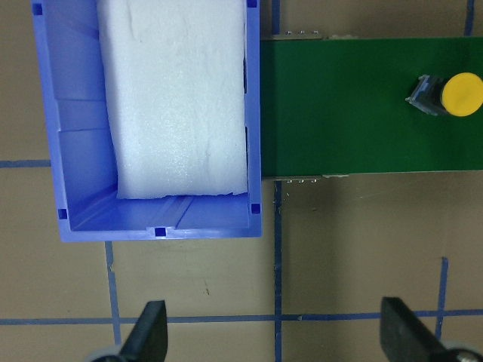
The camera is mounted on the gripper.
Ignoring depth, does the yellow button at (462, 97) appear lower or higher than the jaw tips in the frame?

Higher.

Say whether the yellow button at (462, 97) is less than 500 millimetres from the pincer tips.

Yes.

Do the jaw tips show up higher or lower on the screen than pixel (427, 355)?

Higher.

